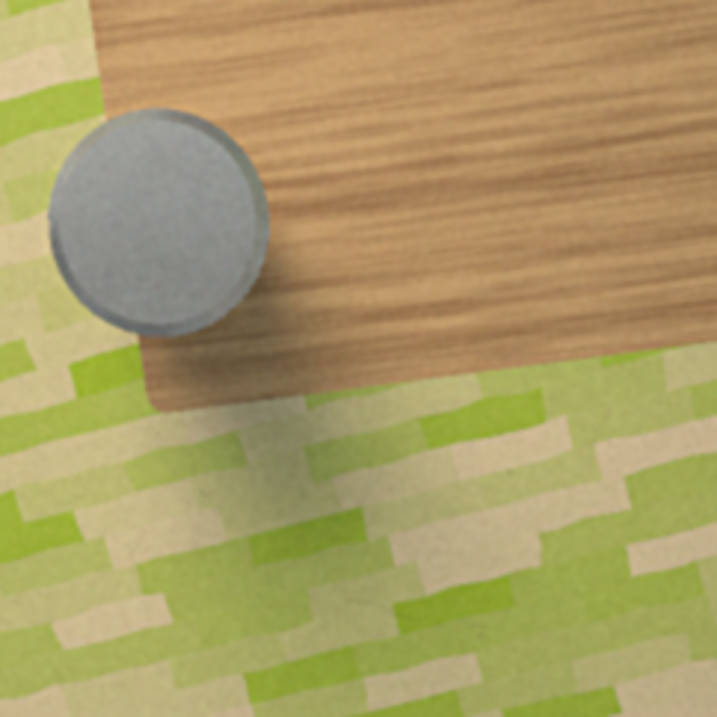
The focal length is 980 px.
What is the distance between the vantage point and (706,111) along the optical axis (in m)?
0.431

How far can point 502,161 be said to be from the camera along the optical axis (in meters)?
0.423

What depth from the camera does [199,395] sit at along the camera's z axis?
0.415 m

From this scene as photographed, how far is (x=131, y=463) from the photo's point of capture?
1.358 feet

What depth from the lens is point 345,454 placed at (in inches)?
16.71

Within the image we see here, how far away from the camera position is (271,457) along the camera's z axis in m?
0.421

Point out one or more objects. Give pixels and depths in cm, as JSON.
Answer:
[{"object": "can", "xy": [158, 223], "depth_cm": 28.9}]

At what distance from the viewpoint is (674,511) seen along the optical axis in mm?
442

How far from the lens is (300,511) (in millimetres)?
424
